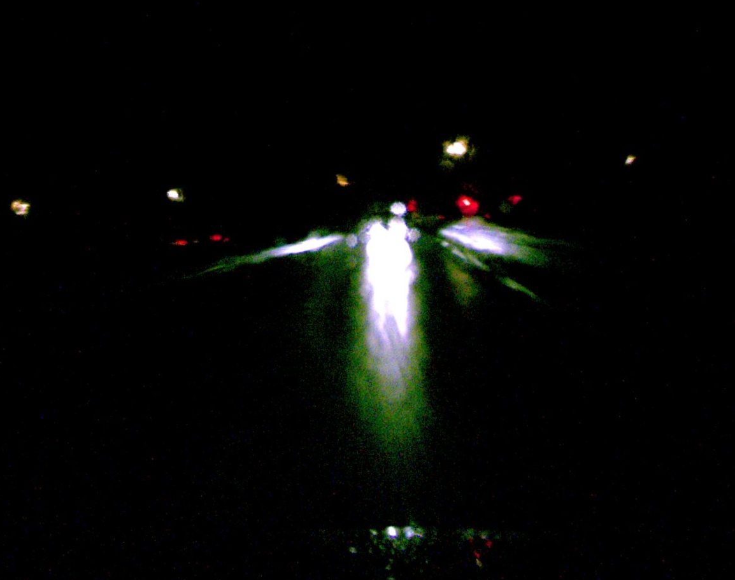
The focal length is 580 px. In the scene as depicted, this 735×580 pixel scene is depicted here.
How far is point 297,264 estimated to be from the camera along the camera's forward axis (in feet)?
73.8

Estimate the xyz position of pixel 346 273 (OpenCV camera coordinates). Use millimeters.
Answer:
(-635, -511, 18128)

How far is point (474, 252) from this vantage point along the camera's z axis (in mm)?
23949

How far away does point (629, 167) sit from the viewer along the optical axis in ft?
269

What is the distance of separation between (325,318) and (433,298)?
3224 millimetres

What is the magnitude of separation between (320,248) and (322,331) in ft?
64.6

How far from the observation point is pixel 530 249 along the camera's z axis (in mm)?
12974

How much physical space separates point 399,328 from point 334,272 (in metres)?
9.84

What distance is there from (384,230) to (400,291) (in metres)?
34.8

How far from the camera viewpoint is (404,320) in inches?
395

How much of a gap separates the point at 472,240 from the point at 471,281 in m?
8.60

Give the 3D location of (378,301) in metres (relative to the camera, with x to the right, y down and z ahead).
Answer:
(0.22, 0.23, 12.40)

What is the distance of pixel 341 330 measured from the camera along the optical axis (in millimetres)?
9244

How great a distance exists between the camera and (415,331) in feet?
29.8

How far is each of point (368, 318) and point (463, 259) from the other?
13.4 metres

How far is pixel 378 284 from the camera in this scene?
15.3m

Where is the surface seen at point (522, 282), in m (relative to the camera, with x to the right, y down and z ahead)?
(3.48, -0.20, 13.66)

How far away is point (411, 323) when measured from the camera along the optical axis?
9738 millimetres
